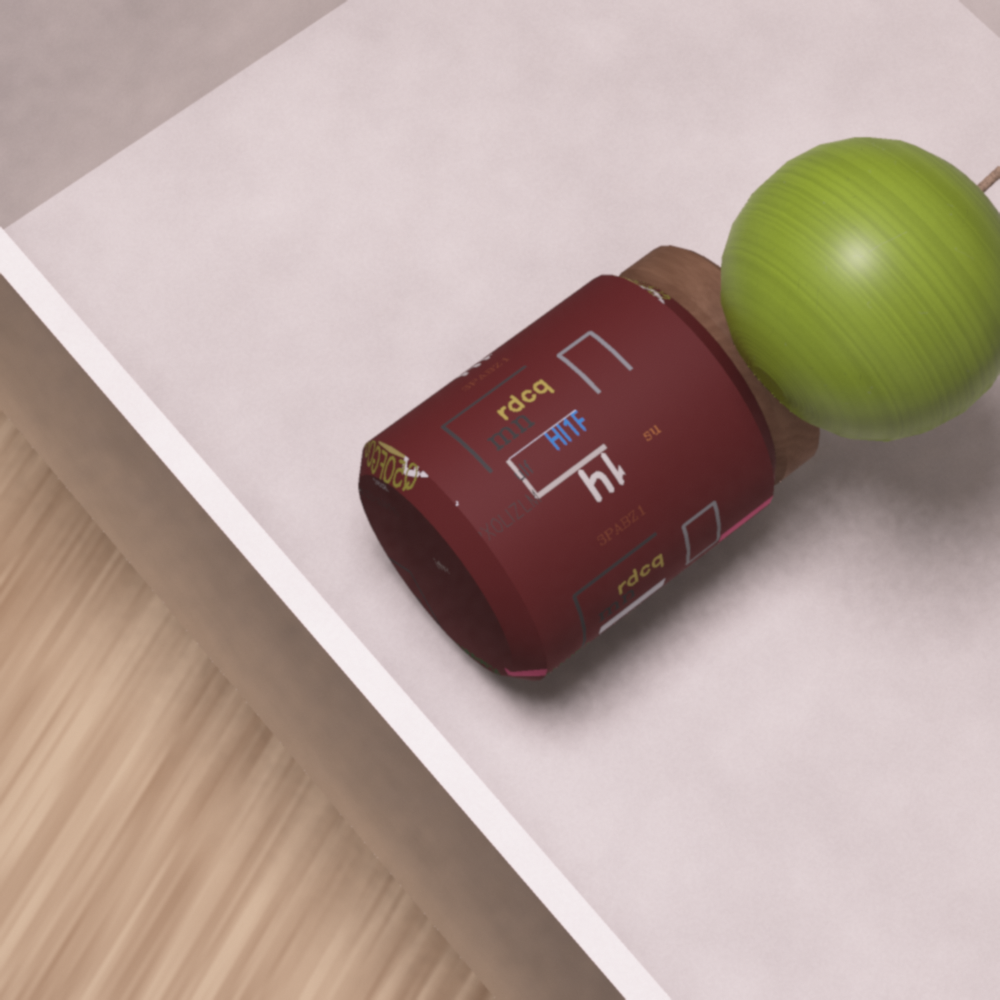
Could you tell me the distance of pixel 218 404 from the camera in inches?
29.65

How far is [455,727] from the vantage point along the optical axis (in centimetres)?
71.1

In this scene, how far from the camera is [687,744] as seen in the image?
0.708m

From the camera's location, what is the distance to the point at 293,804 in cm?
70.6

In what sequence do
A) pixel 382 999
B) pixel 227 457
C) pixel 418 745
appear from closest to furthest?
pixel 418 745 < pixel 382 999 < pixel 227 457

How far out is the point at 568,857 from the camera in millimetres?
695

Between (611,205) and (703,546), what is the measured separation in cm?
13.0

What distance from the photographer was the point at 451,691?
28.16 inches

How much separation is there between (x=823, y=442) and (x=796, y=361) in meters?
0.116

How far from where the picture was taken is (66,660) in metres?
0.724

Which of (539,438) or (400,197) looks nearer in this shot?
(539,438)

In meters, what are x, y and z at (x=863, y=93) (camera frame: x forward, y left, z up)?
(0.795, -0.104, 0.117)

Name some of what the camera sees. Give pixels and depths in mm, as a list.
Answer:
- jar [579,465]: 664 mm

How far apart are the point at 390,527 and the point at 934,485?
0.494 ft

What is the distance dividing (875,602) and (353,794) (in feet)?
0.495

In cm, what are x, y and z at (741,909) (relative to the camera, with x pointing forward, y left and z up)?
(68.9, -6.0, -10.2)

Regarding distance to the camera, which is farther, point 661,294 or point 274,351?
point 274,351

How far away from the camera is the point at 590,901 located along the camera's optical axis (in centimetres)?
69.0
